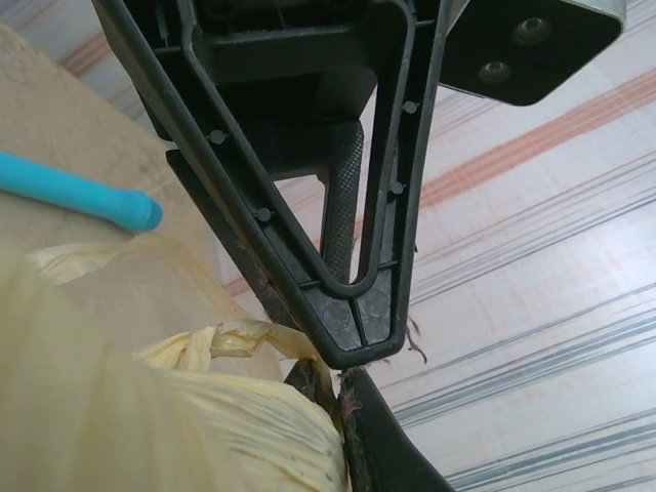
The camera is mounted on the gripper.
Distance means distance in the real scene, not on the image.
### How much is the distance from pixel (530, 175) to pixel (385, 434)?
Around 56.2 centimetres, point to point.

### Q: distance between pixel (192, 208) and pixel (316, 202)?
The distance is about 20.6 centimetres.

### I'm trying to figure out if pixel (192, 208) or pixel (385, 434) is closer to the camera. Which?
Going with pixel (385, 434).

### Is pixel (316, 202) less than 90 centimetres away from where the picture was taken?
yes

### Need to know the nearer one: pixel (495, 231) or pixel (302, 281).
It looks like pixel (302, 281) is nearer.

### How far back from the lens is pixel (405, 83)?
The depth is 8.4 centimetres.

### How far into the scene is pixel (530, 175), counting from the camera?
54.2 centimetres from the camera.

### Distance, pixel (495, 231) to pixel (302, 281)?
Estimated: 50.9 centimetres.

